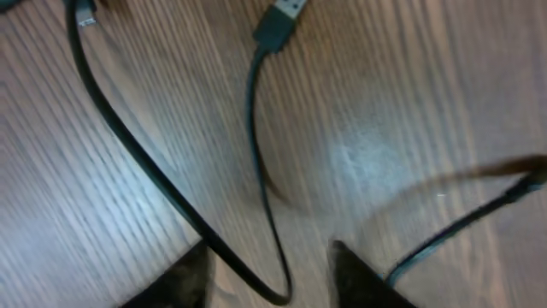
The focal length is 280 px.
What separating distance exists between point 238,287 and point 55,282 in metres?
0.12

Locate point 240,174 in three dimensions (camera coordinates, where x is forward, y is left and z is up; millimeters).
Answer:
(162, 20, -12)

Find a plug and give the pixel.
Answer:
[280,21]

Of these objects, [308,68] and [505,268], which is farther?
[505,268]

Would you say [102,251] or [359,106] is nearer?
[359,106]

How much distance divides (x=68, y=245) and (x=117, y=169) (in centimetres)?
6.4

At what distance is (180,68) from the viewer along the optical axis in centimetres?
15.0

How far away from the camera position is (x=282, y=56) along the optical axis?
14.6 centimetres

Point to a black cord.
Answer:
(145,162)

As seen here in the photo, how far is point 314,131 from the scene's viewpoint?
6.06 inches

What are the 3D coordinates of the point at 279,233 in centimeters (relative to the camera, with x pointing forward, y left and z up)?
(16.9, -0.3, -4.8)

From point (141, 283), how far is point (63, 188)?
7.7cm

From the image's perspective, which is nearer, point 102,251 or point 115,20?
point 115,20

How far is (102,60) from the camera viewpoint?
0.15 m

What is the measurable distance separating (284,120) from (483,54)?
0.11 metres

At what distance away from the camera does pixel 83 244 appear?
17.6 centimetres

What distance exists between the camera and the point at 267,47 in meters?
0.14

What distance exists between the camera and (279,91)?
0.492 ft

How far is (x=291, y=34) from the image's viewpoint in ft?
0.47
